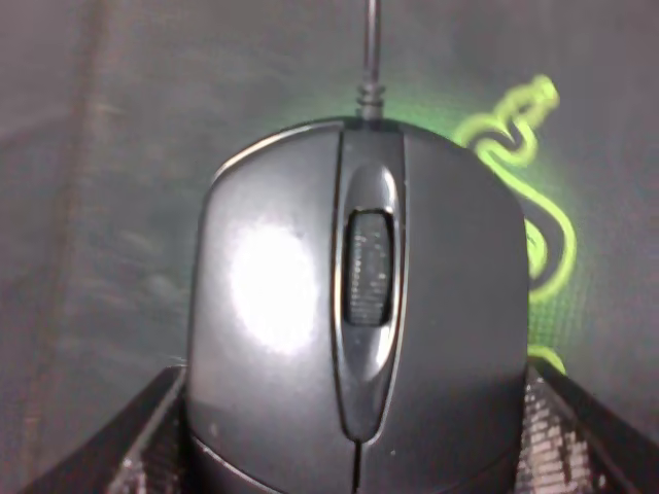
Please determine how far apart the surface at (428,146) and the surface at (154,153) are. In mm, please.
144mm
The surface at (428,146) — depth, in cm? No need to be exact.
11cm
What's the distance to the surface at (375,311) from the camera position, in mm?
99mm
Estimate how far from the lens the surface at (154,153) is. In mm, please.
226mm
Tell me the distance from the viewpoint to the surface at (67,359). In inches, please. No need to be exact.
9in
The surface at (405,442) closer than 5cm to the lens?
no
